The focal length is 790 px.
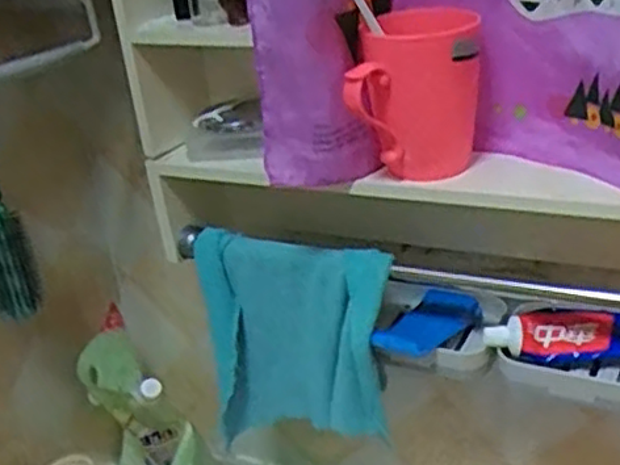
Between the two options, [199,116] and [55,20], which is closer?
[199,116]

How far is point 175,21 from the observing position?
63.5 cm

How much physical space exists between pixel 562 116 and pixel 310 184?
195mm

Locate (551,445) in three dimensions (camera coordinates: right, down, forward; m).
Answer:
(0.232, 0.206, 0.738)

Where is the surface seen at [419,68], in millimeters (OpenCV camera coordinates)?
(73, -109, 520)

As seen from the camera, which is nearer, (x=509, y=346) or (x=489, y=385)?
(x=509, y=346)

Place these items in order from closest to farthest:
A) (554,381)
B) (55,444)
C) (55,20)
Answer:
(554,381), (55,20), (55,444)

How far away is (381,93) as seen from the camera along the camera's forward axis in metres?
0.54

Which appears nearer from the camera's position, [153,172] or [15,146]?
[153,172]

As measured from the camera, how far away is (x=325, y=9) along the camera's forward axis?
525mm

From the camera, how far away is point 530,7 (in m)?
0.56

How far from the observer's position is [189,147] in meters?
0.67

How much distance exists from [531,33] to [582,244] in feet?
0.62

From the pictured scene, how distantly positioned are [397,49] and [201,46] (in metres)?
0.19

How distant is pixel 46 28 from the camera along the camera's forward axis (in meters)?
0.74

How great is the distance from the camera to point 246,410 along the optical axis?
749 millimetres

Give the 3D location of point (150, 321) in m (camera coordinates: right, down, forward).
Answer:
(-0.185, 0.104, 0.943)

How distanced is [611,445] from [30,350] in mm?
577

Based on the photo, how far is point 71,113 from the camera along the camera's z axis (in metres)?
0.80

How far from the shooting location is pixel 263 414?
2.452 ft

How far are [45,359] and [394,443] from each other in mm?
370

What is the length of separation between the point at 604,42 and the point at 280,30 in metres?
0.22

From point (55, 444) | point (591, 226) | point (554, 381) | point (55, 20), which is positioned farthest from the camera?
point (55, 444)
